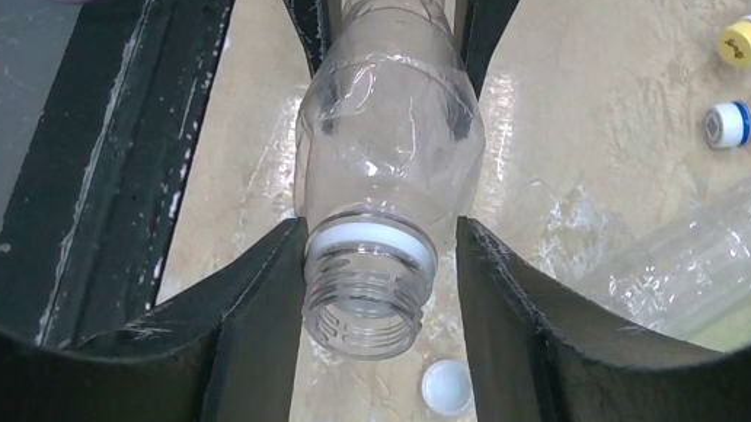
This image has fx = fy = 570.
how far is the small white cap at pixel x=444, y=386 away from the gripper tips Approximately 0.236m
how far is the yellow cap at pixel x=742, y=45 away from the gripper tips Approximately 0.348m
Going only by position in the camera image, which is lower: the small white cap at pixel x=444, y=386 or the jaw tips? The small white cap at pixel x=444, y=386
